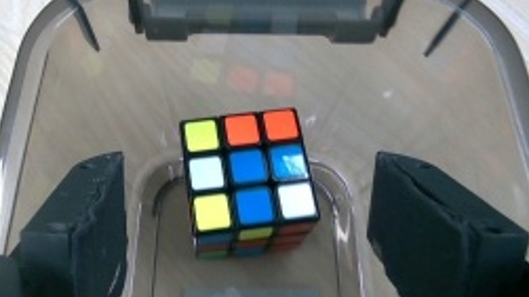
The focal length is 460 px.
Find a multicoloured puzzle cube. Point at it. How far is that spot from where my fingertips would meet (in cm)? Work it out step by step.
Where the fingertips would meet: pixel (244, 180), depth ≈ 11.2 cm
Multicoloured puzzle cube: pixel (249, 192), depth ≈ 20.0 cm
Ahead = object depth − fingertip depth = 20.0 − 11.2 = 8.8 cm
Right of the fingertips ≈ 0.9 cm
Down from the fingertips ≈ 1.1 cm
Straight-line distance = √(ahead² + right² + down²) = √(8.8² + 0.9² + 1.1²) = 8.9 cm
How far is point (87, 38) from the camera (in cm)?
16.9
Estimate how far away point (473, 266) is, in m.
0.07
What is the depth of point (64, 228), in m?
0.07
